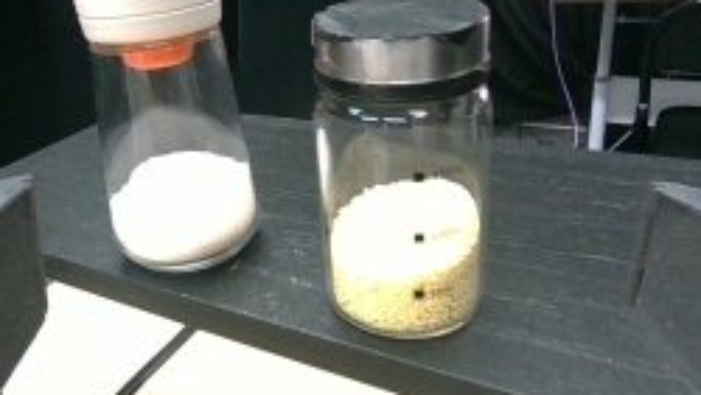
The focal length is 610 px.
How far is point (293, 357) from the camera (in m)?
0.227
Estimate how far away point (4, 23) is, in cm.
135.3
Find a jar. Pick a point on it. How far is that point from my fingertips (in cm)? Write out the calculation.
Where the fingertips would meet: pixel (324, 191), depth ≈ 11.2 cm
Jar: pixel (402, 107), depth ≈ 17.6 cm
Forward = object depth - fingertip depth = 17.6 - 11.2 = 6.4 cm
Right of the fingertips ≈ 2.8 cm
Down from the fingertips ≈ -2.0 cm
Total distance = √(forward² + right² + down²) = √(6.4² + 2.8² + (-2.0)²) = 7.3 cm
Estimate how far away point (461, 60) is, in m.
0.173
